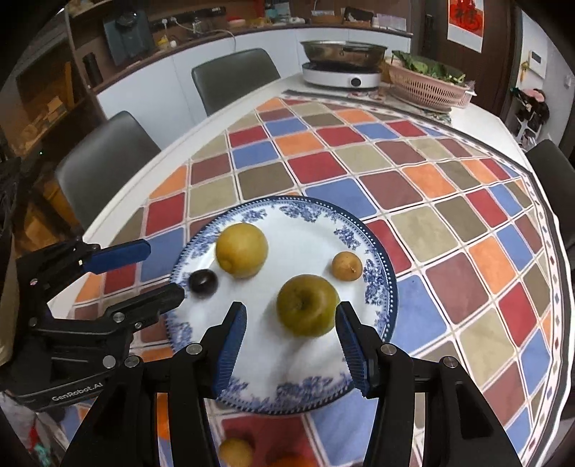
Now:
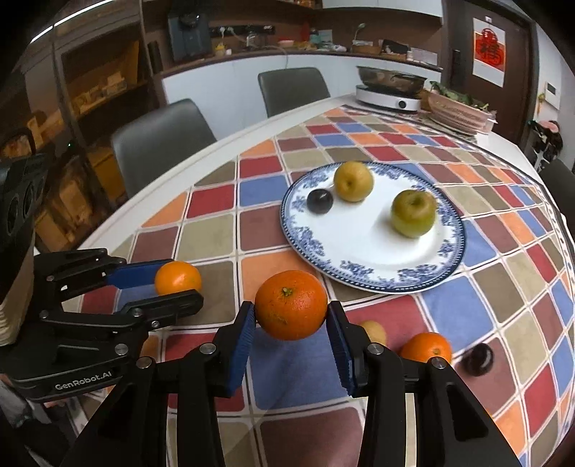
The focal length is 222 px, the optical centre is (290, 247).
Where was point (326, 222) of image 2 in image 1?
[210, 311]
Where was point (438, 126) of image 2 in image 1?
[402, 105]
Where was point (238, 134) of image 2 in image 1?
[159, 157]
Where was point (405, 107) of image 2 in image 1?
[360, 84]
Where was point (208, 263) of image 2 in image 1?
hidden
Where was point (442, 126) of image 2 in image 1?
[407, 105]
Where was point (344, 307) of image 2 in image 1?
[223, 415]
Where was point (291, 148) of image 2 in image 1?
[201, 178]
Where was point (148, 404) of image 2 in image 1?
on the gripper
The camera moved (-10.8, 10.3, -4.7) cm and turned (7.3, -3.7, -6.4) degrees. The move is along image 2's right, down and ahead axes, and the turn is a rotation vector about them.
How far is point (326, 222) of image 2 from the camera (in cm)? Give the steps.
In image 1: (210, 311)
Lens distortion: too large to triangulate
Depth ~ 23.5 cm
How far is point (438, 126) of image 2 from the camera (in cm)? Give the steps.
In image 1: (402, 105)
Lens distortion: too large to triangulate
Depth ~ 50.1 cm
